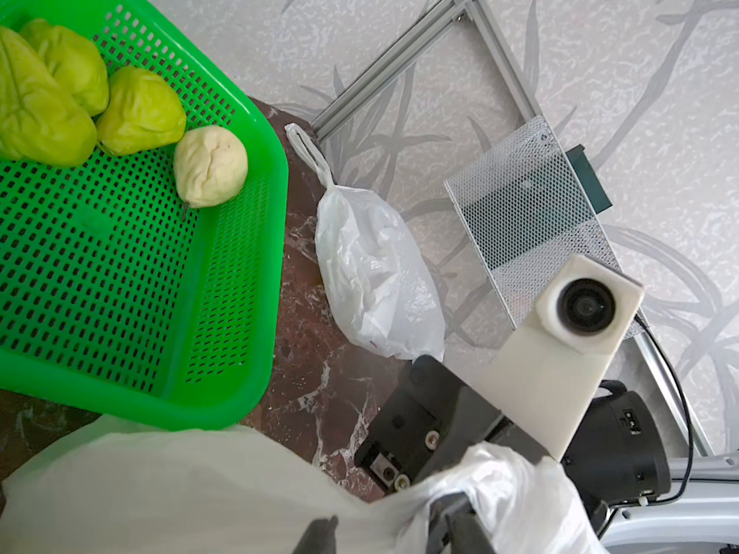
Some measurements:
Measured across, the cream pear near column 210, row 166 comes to 0.076 m.
